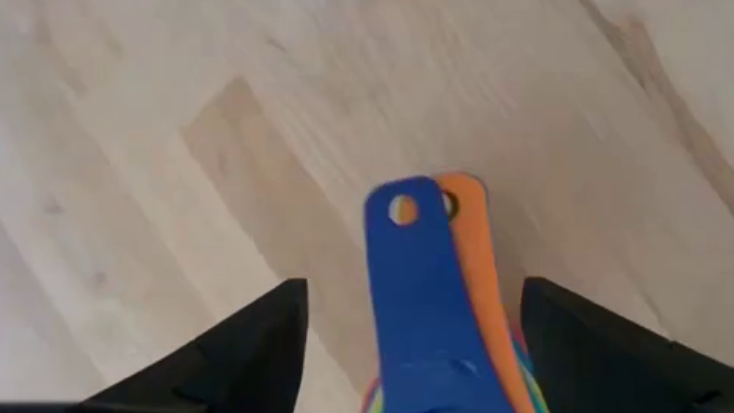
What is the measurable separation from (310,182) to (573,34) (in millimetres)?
133

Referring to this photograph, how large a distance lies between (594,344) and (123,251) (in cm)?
27.2

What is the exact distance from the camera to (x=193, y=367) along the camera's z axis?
0.215 feet

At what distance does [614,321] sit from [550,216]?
5.43 inches

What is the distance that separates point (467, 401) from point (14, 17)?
1.035 feet

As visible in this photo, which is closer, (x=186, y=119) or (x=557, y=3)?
(x=557, y=3)

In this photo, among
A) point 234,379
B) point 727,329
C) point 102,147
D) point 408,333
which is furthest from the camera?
point 102,147

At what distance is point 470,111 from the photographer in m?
0.217

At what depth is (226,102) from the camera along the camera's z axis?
0.830ft

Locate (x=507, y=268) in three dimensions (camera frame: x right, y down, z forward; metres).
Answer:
(0.062, 0.028, 0.220)

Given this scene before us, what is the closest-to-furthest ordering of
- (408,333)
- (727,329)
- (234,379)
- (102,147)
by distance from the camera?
1. (234,379)
2. (408,333)
3. (727,329)
4. (102,147)

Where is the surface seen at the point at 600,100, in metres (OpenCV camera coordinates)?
(0.095, -0.043, 0.201)

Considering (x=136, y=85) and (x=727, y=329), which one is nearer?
(x=727, y=329)

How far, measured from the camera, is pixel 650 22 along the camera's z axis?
0.192 m

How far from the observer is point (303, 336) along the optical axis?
9.8 cm

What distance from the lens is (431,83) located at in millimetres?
221

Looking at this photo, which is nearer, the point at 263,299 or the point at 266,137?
the point at 263,299

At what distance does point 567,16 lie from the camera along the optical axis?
200 millimetres

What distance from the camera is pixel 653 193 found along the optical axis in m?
0.199

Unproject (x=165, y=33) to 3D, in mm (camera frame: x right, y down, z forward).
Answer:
(-103, -89, 258)

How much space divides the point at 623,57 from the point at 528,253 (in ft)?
0.290

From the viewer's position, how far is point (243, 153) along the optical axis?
0.254 m

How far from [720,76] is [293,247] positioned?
0.197 metres
